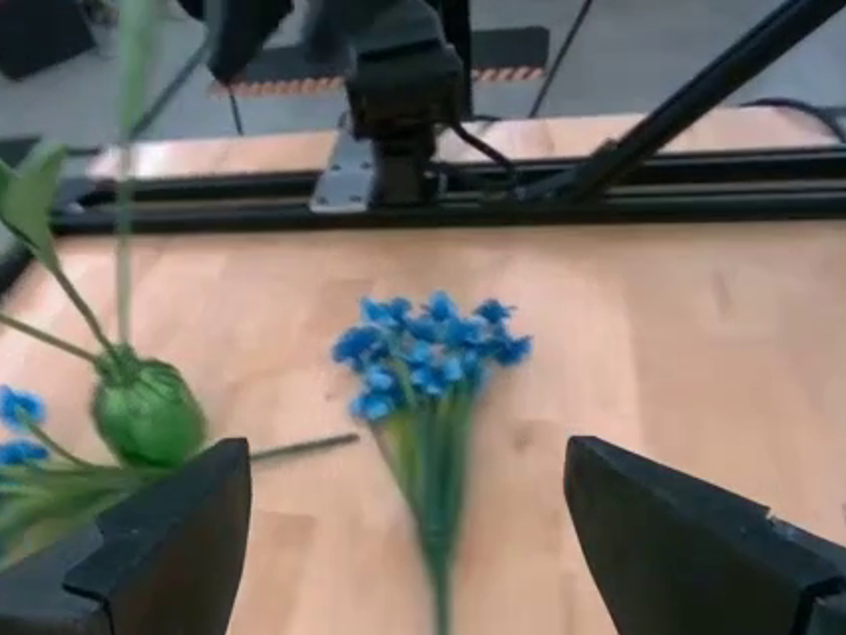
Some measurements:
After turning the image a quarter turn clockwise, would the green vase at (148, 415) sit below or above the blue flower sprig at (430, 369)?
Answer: Above
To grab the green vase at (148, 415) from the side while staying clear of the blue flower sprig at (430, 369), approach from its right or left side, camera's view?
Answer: Left
